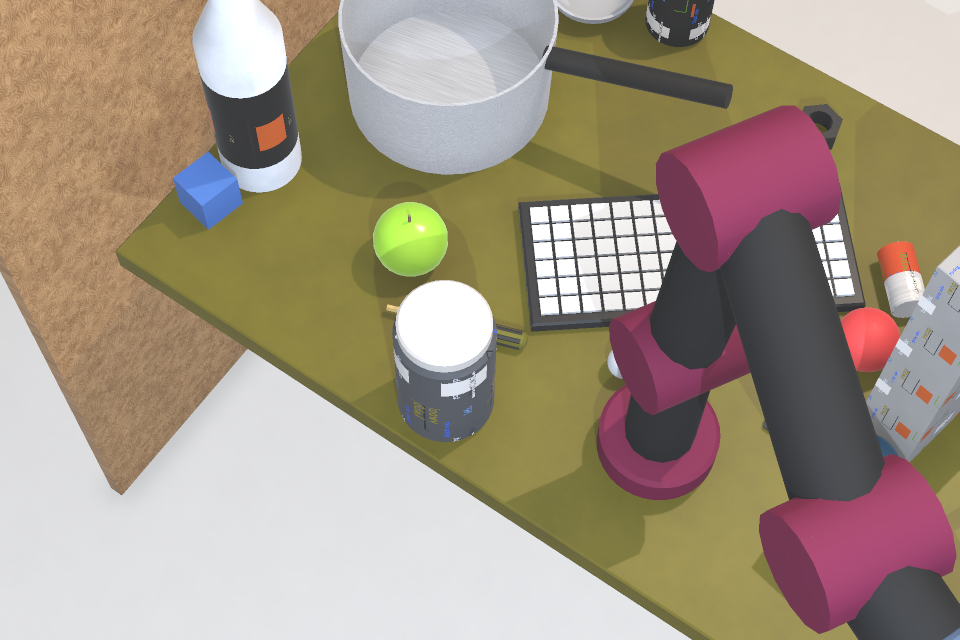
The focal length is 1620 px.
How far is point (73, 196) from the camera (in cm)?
176.0
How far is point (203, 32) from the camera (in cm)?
134.1
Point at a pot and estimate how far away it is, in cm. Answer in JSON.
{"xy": [471, 69], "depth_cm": 157.8}
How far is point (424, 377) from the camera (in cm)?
128.7
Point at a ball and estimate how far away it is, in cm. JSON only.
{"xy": [870, 337], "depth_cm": 138.9}
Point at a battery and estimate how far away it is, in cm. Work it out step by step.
Position in the image: (901, 277)
Edge pixels: (884, 283), (920, 274)
Size in the image = sqrt((920 - 884)**2 + (283 - 274)**2) = 37 px
Real size ~ 3.2 cm
Distance = focal length * real size / size in the image = 1620 * 3.2 / 37 = 140.1 cm
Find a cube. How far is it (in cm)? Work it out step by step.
Position in the image: (208, 190)
Edge pixels: (189, 166), (227, 214)
Size in the image = sqrt((227 - 189)**2 + (214 - 166)**2) = 61 px
Real size ~ 5.6 cm
Distance = focal length * real size / size in the image = 1620 * 5.6 / 61 = 148.7 cm
